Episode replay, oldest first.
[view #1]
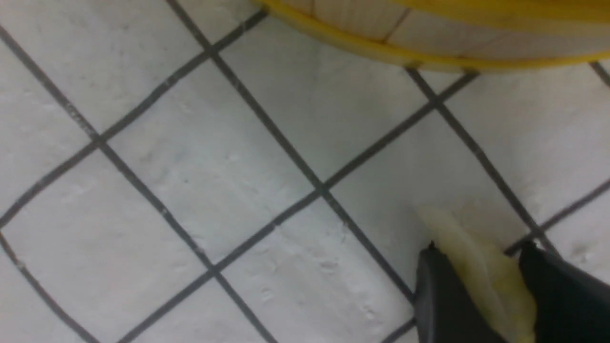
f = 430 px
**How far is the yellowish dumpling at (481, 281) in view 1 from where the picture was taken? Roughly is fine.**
About 11 centimetres.

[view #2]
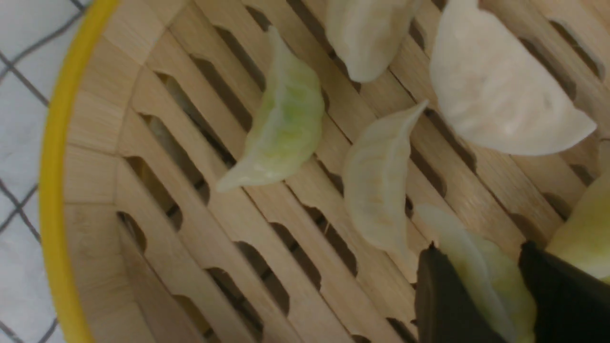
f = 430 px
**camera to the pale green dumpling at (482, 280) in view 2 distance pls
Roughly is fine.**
About 11 centimetres.

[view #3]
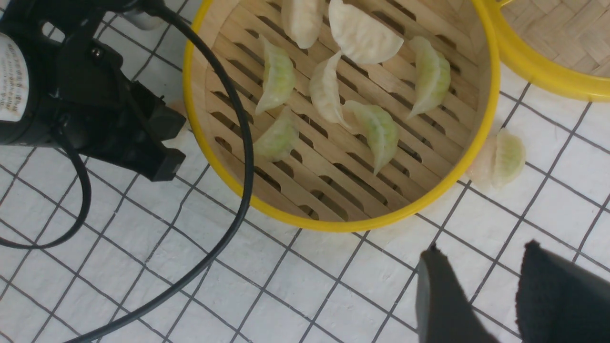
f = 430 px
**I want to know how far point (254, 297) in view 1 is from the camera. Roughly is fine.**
About 12 centimetres.

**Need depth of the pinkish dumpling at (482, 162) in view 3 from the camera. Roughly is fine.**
About 34 centimetres.

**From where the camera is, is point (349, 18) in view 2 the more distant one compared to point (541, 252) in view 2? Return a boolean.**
True

